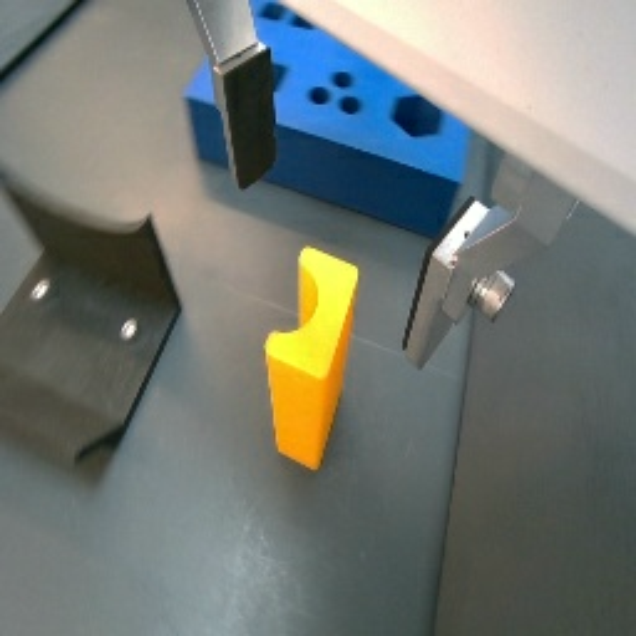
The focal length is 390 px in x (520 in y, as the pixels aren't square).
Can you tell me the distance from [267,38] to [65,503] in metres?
0.320

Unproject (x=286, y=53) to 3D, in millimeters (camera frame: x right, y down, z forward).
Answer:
(-21, -176, 342)

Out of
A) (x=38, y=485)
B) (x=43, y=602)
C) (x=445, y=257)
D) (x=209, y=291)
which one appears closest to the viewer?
(x=445, y=257)

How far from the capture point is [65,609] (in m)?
0.210

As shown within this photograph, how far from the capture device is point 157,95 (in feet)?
1.295

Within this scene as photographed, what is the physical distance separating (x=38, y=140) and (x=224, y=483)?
1.033 feet

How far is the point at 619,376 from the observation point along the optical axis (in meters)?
0.193

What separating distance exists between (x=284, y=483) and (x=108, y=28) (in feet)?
1.451

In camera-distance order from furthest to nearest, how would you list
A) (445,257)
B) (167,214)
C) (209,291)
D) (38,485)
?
(167,214) → (209,291) → (38,485) → (445,257)

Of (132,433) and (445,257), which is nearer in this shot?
(445,257)

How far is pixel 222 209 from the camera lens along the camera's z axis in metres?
0.333

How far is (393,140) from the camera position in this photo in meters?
0.298

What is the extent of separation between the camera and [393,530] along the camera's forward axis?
23.0 cm

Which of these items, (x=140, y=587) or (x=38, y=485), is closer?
(x=140, y=587)

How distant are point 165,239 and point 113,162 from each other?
0.304 ft

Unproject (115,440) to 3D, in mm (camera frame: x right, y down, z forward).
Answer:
(-126, 60, 249)

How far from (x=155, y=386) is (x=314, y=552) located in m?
0.134

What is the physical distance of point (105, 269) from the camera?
278mm

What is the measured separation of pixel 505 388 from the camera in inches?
9.35

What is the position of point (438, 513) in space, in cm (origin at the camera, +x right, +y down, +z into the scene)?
(7.8, 8.9, 23.5)

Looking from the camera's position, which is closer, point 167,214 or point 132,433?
point 132,433

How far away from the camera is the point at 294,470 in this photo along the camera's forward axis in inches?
9.60

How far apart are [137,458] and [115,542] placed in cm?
3.8
